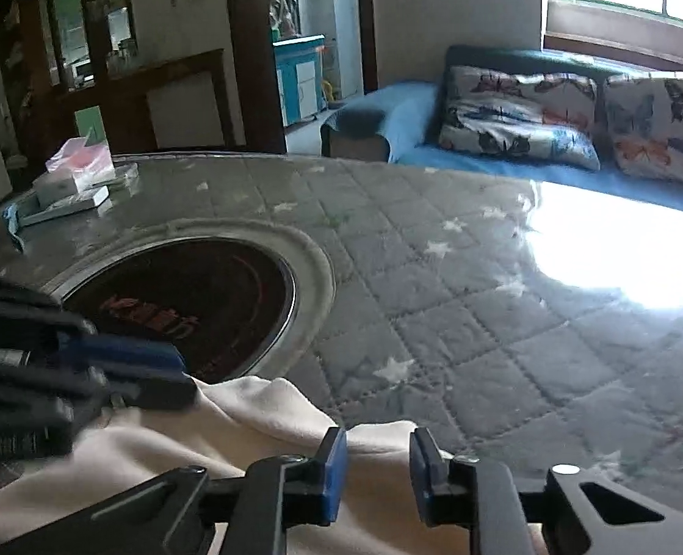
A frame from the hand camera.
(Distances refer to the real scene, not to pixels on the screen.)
* **the spot at (202, 71) → the spot at (409, 176) length:** 239.5 centimetres
* **camera-to-spot at (199, 37) distance:** 240.0 centimetres
* **greater camera distance (the spot at (143, 531), the spot at (172, 367)):** The spot at (172, 367)
* **farther from camera (the spot at (202, 71) vs the spot at (409, 176)):** The spot at (202, 71)
* **depth at the spot at (129, 72):** 241.4 centimetres
